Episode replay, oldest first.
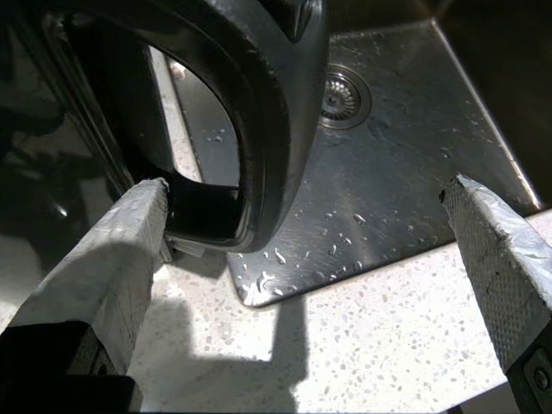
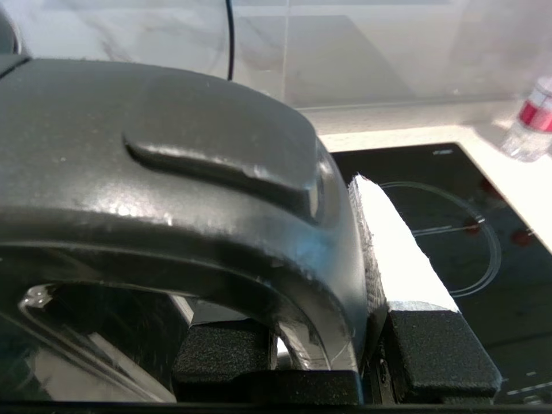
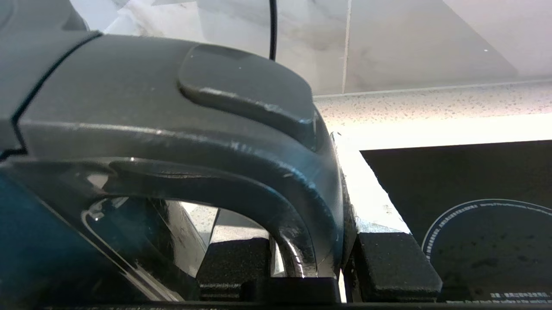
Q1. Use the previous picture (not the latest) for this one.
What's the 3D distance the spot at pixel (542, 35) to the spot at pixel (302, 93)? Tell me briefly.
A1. Just about 42.3cm.

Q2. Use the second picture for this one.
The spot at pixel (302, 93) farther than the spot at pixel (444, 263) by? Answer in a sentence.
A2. I'd say 13.1cm.

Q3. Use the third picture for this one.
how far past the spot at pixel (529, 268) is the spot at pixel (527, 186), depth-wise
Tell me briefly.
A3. Roughly 5.3cm.

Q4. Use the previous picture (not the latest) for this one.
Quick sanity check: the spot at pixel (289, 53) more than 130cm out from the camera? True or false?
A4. false

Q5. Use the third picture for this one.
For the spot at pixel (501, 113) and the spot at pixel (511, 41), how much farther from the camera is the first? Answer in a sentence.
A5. That's about 5.9cm.

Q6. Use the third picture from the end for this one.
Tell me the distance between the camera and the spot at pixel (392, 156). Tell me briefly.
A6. 59.2cm.

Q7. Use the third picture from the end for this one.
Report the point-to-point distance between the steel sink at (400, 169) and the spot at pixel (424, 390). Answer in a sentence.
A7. My estimate is 37.4cm.

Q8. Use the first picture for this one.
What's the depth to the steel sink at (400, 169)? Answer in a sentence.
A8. Its depth is about 58.6cm.

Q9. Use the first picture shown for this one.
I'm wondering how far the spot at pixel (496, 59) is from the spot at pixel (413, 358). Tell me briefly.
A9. Approximately 50.7cm.

